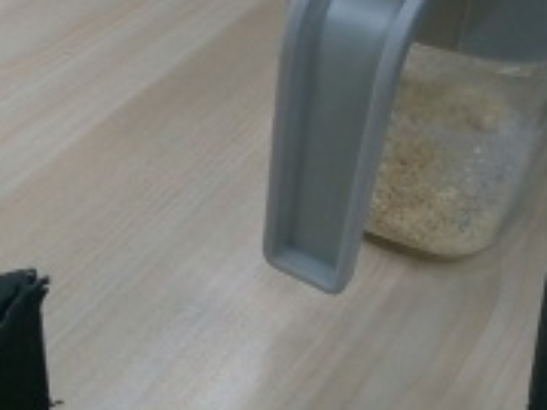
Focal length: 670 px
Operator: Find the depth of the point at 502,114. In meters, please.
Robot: 0.157 m.
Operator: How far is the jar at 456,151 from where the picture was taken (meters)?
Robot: 0.166 m.
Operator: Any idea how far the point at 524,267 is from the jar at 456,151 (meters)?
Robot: 0.052 m.
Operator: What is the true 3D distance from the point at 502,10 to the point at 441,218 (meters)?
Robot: 0.063 m.
